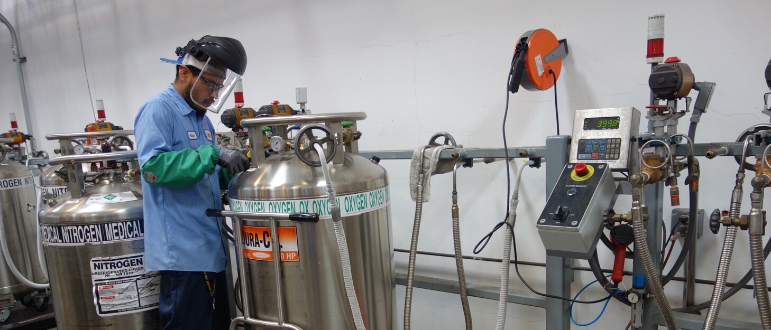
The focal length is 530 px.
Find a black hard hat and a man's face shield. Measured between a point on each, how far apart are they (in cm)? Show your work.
Black hard hat: pixel (217, 52), depth ≈ 206.7 cm
Man's face shield: pixel (212, 85), depth ≈ 218.4 cm
Gap in the image plane ≈ 12.7 cm
Depth gap = 218.4 − 206.7 = 11.7 cm
Straight-line distance = √(gap in the image plane² + depth gap²) = √(12.7² + 11.7²) = 17.3 cm
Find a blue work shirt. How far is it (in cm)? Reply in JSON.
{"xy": [174, 205], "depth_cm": 207.5}
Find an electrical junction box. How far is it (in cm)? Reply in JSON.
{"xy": [576, 210], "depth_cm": 153.4}
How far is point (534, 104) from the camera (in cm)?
243.0
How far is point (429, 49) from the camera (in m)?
2.676
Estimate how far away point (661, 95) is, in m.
1.696
